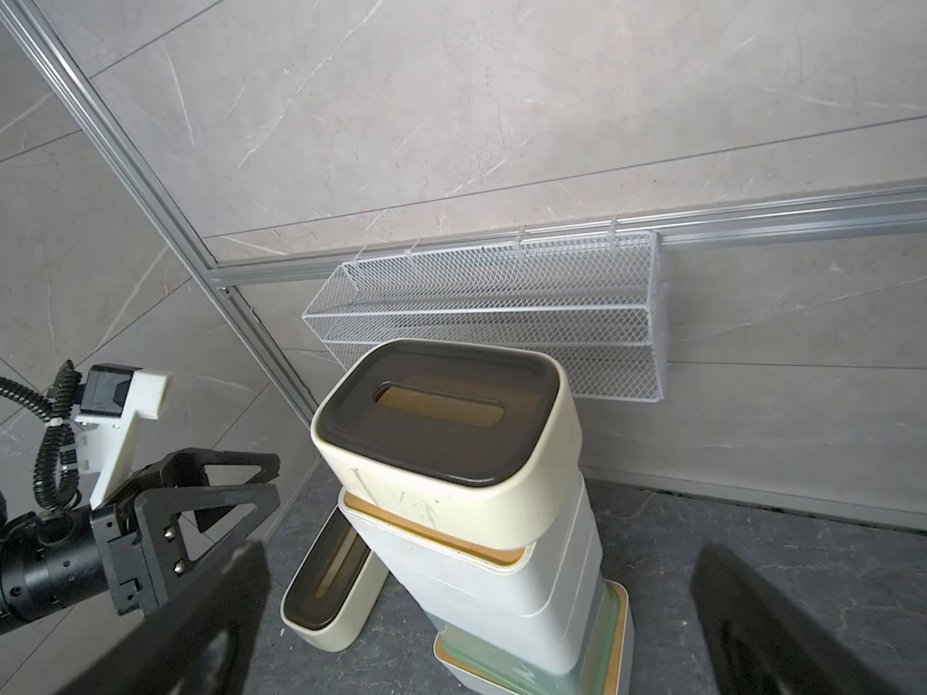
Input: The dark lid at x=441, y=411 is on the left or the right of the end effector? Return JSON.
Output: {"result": "left"}
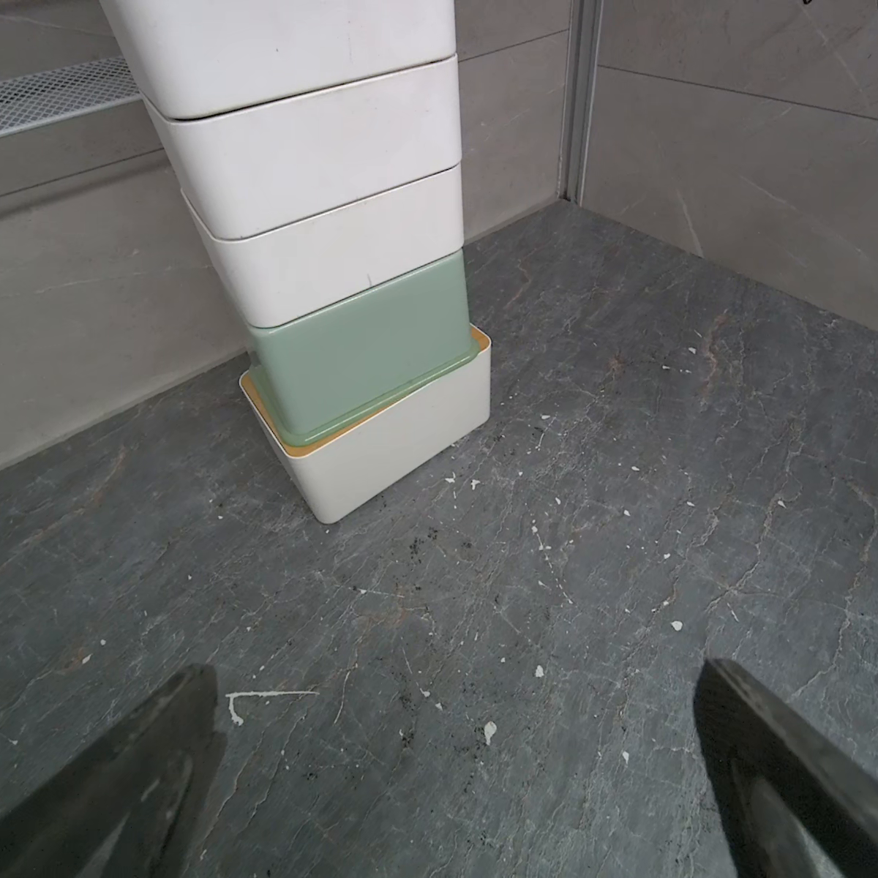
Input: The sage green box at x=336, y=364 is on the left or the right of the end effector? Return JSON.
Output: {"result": "left"}
